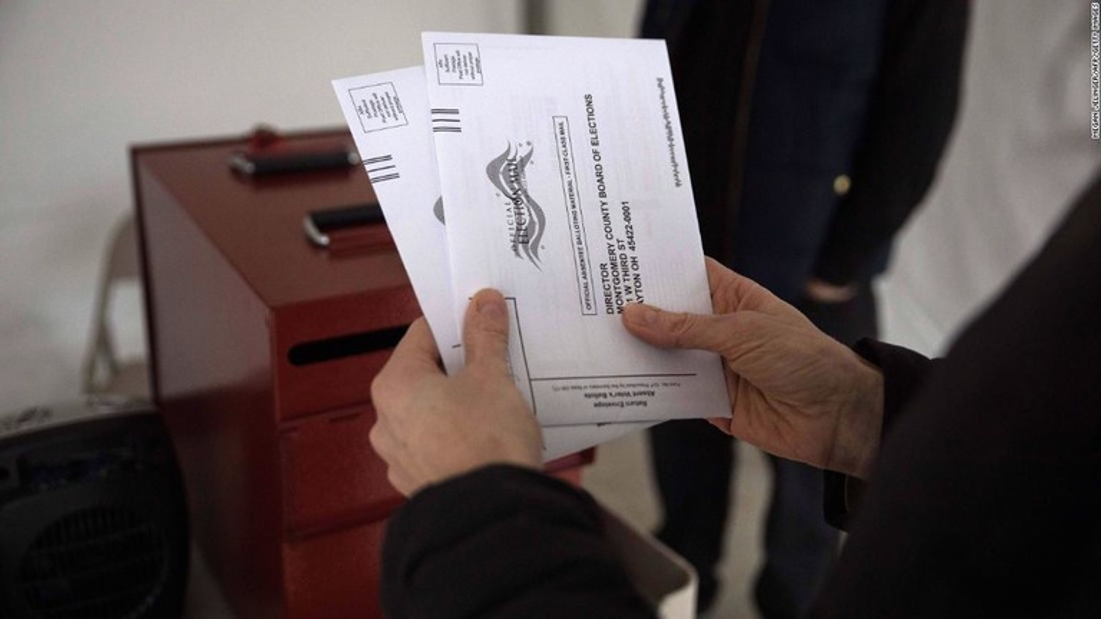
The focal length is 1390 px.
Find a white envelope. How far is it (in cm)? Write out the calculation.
Pixel: (422, 215)
Endpoints: (353, 78), (554, 456)
Span in the image = √((554 - 353)² + (456 - 78)²) = 428 px
Actual span ≈ 24.5 cm
Distance = focal length × actual span / span in the image = 1390 × 24.5 / 428 = 79.6 cm
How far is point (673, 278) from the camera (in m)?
0.840
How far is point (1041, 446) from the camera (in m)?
0.606
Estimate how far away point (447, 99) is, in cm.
80.4
